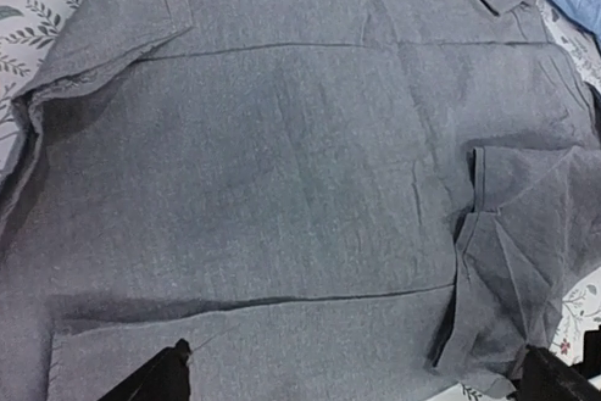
[request] Give me the side offset to the grey cloth at (252, 121), measured from the fingertips.
[reply] Left 6.2 centimetres.
[request] in gripper frame, up/down to the grey cloth at (252, 121)?
[reply] Up 0.5 centimetres.
